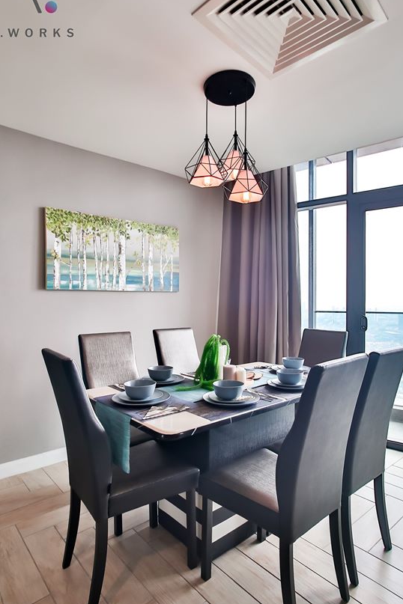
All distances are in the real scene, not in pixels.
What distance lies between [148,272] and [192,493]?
2.19 m

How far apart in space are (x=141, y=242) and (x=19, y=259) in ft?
3.53

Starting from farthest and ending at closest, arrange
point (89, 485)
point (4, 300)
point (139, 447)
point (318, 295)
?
point (318, 295)
point (4, 300)
point (139, 447)
point (89, 485)

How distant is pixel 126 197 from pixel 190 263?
94 cm

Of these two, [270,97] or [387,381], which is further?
[270,97]

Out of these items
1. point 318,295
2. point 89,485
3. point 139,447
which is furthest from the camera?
point 318,295

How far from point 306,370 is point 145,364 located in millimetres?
1620

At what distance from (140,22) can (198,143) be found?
1.44 metres

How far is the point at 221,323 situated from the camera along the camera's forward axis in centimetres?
423

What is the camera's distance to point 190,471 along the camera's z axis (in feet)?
5.77

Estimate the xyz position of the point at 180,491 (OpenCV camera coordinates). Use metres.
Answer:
(-0.09, 0.87, 1.74)

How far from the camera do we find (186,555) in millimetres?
1886

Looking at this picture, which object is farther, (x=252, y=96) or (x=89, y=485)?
(x=252, y=96)

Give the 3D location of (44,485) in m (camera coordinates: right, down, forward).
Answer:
(-1.09, 1.27, 2.67)

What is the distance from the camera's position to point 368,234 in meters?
3.36

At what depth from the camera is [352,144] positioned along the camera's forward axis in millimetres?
3040

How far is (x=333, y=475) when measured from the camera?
1547 mm

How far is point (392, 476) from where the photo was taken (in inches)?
106

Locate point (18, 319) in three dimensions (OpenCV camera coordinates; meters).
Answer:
(-1.36, 0.13, 2.87)

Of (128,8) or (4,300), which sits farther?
(4,300)

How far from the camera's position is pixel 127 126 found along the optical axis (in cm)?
274

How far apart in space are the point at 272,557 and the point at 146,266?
8.20 feet

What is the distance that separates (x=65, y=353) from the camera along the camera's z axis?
3.10 m
